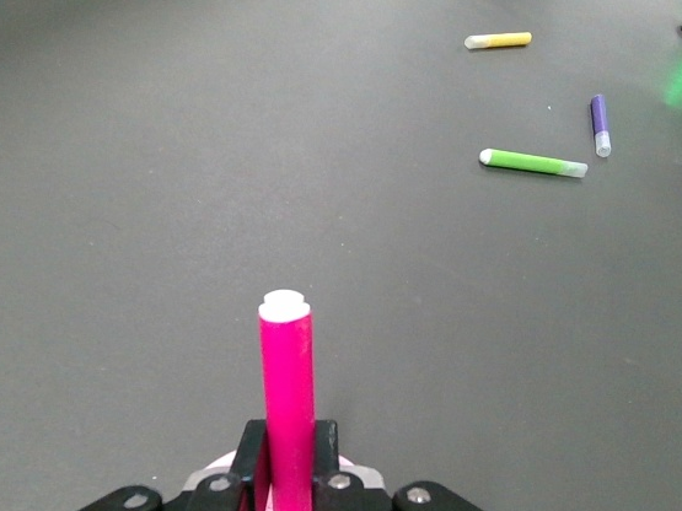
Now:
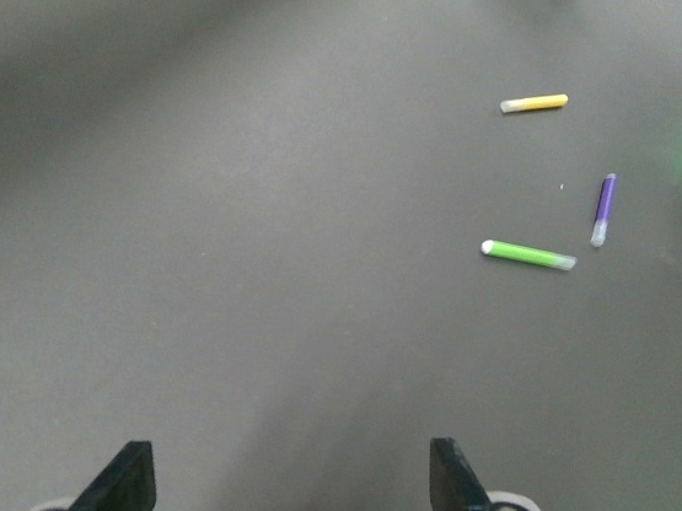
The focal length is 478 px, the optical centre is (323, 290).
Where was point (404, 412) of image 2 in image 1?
[431, 325]
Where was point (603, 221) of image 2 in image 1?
[604, 133]
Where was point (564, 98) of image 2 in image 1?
[528, 36]
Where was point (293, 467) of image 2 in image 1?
hidden
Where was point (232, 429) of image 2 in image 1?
[206, 356]
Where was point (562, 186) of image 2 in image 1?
[549, 107]
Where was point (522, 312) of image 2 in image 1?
[544, 218]
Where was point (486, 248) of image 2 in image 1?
[485, 158]
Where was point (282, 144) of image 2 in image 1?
[234, 74]
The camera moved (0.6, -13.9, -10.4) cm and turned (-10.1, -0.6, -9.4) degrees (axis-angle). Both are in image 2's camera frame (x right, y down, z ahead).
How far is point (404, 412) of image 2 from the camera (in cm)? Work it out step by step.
Match in image 1: (431, 325)
Lens distortion: small
Corrected for the turn = (431, 325) rotated by (10.1, 0.6, 9.4) degrees = (436, 259)
Disparity in y = 259 − 412 = -153 px
Pixels from centre = 259 − 290 = -31 px
Depth = (focal length × move down − pixels from centre × move ahead) / disparity = (478 × (-13.9) − (-31) × (-10.4)) / (-153) = (-6644.2 − 322.4) / (-153) = -6966.6 / (-153) = 45.5 cm
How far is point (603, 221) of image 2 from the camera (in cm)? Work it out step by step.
Match in image 1: (604, 133)
Lens distortion: small
Corrected for the turn = (604, 133) rotated by (10.1, 0.6, 9.4) degrees = (661, 86)
Disparity in y = 86 − 221 = -135 px
Pixels from centre = 86 − 290 = -204 px
Depth = (focal length × move down − pixels from centre × move ahead) / disparity = (478 × (-13.9) − (-204) × (-10.4)) / (-135) = (-6644.2 − 2121.6) / (-135) = -8765.8 / (-135) = 64.9 cm
